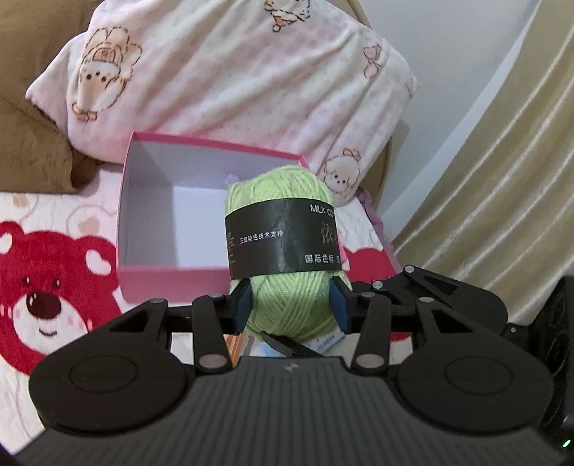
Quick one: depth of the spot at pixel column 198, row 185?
Around 438 mm
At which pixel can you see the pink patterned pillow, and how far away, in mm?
column 233, row 79, 363 mm
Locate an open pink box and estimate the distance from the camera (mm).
column 172, row 280, 260 mm
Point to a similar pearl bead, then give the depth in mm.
I don't see the similar pearl bead anywhere in the frame.
